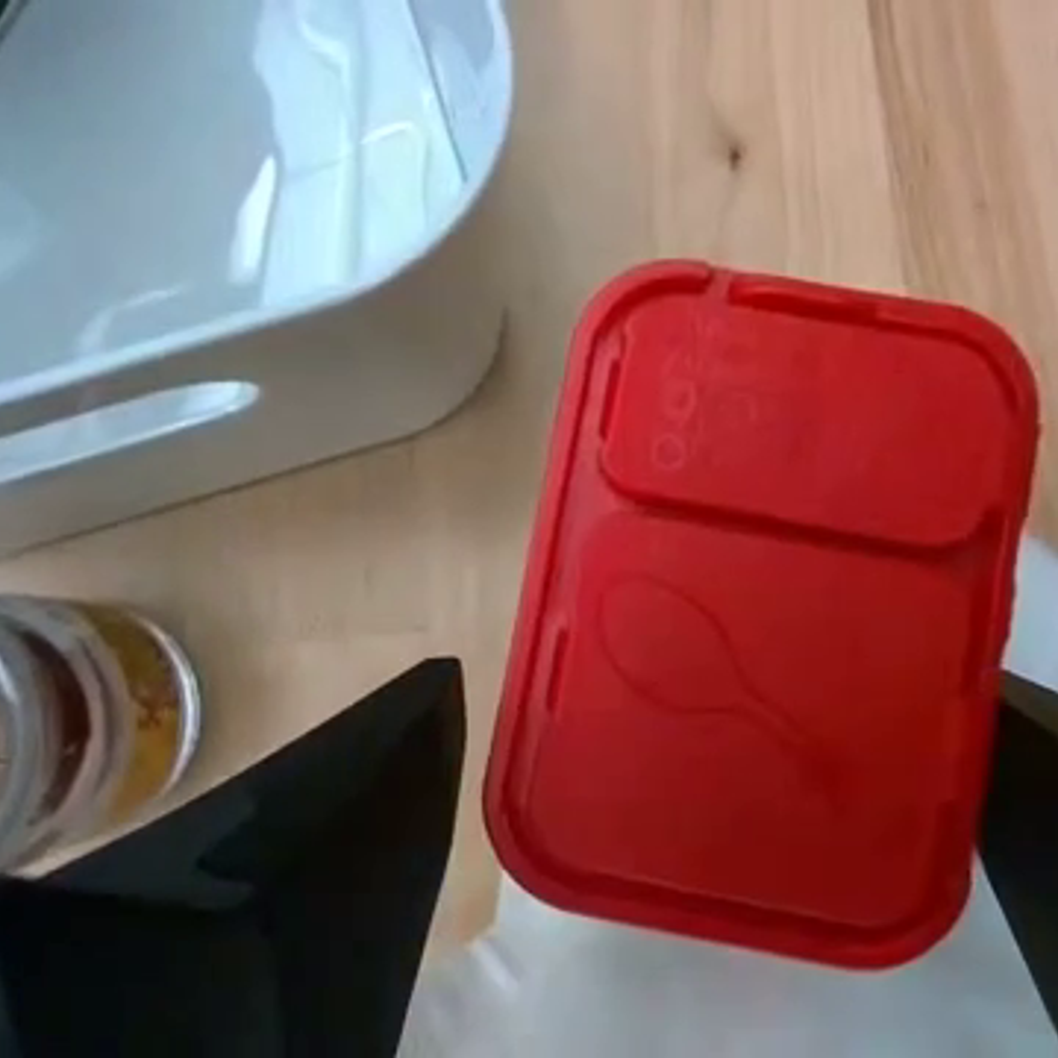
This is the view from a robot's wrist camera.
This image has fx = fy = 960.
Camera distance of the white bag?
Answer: 13.4 centimeters
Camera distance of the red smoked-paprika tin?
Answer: 8.1 centimeters
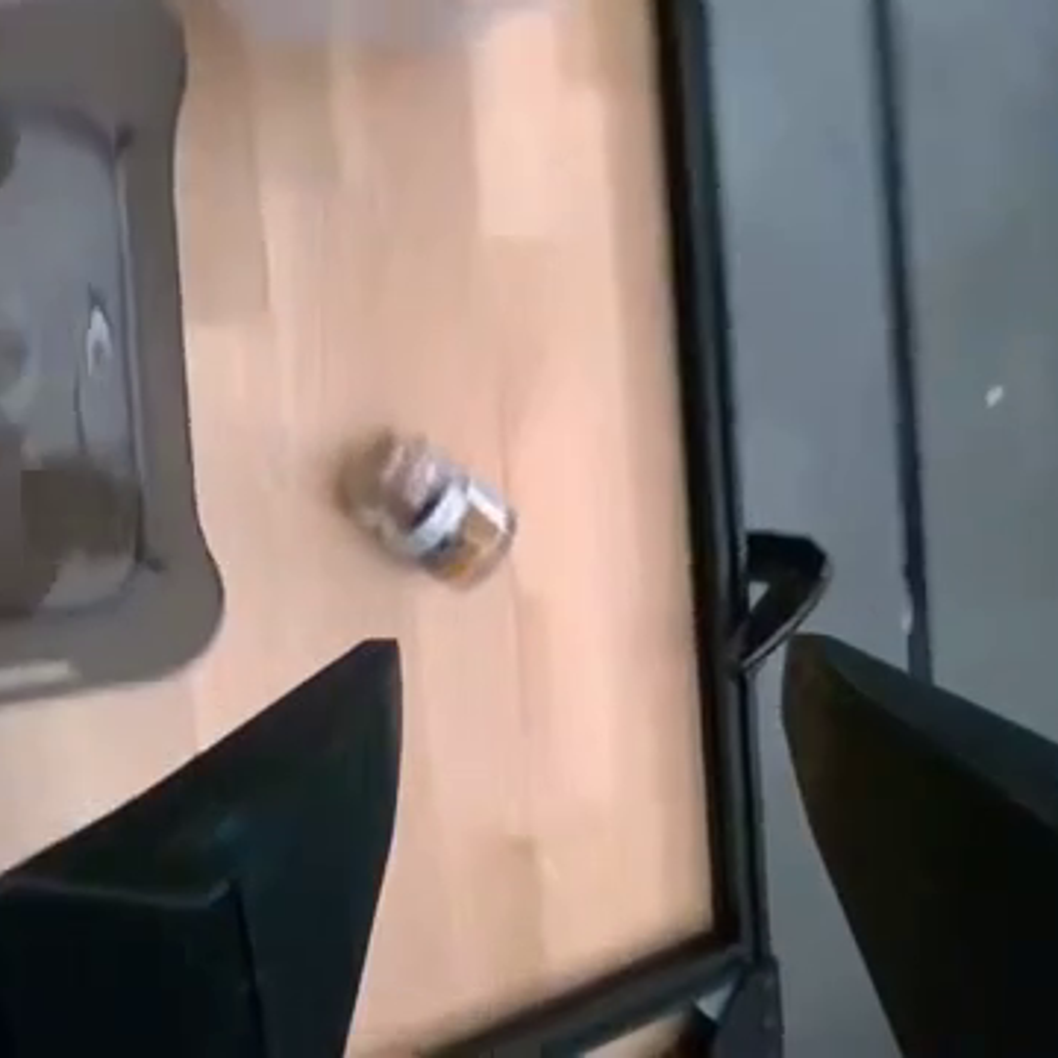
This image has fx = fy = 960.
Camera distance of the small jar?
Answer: 35.6 centimeters
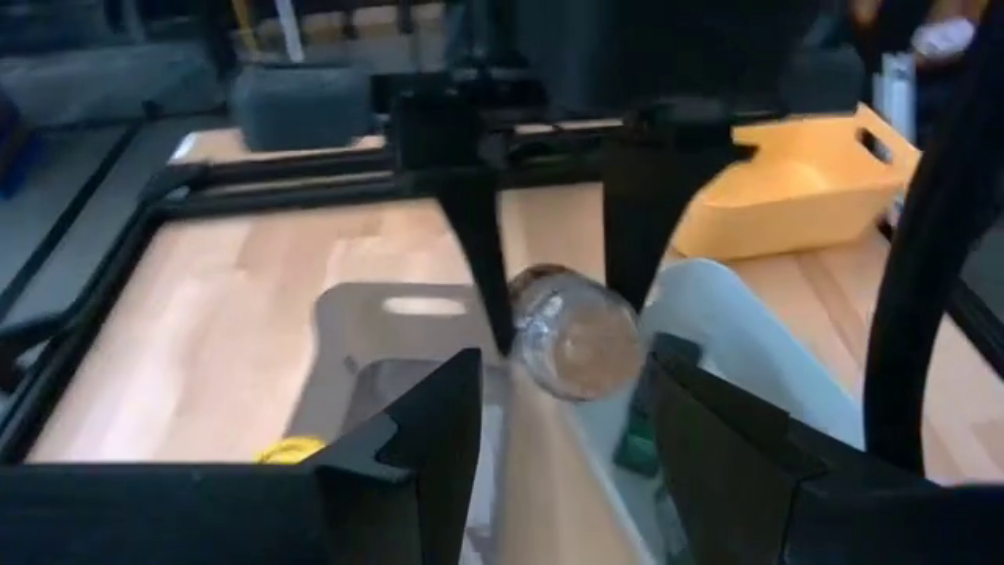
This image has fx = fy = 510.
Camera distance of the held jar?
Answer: 15.9 centimeters
